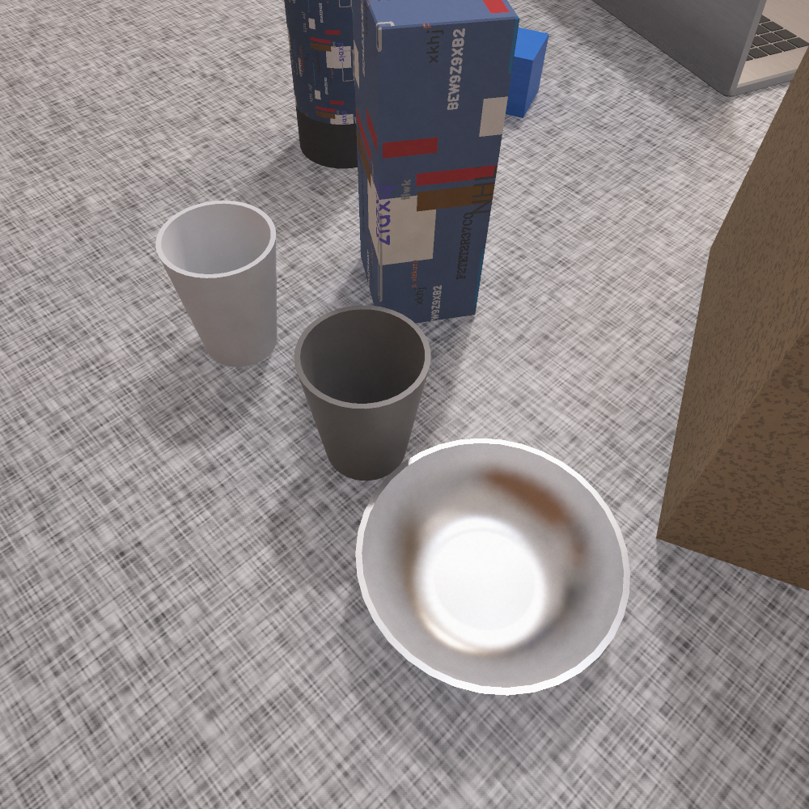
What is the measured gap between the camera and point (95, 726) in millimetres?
315

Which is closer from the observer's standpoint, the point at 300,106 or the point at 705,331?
the point at 705,331

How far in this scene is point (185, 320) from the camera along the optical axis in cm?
46.8

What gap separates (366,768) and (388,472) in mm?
152

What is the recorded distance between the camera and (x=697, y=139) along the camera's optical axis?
0.615 m

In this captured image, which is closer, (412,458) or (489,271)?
(412,458)

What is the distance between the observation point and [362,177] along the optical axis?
43.4 cm

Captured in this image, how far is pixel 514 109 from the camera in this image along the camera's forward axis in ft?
2.052

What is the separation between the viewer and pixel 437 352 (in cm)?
45.6

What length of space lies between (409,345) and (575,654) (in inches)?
6.75

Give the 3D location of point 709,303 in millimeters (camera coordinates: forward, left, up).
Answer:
(453, -200, 66)

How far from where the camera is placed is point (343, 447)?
14.32 inches

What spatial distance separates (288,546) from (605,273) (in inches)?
11.95

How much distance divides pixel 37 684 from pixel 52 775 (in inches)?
1.68

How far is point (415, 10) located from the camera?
0.321 metres

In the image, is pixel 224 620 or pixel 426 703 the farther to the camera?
pixel 224 620

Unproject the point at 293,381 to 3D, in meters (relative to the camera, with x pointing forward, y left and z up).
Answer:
(0.439, 0.071, 0.015)

